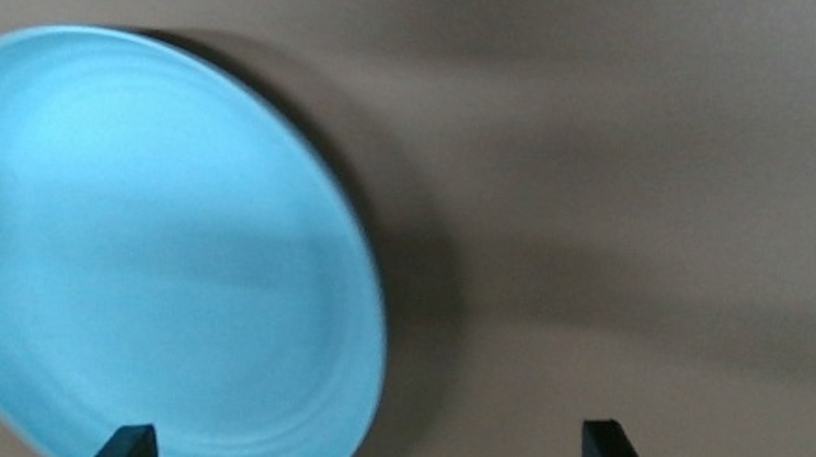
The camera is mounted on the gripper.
Q: how far r the fingers from the blue plate seen at (136, 259)
A: 158 millimetres.
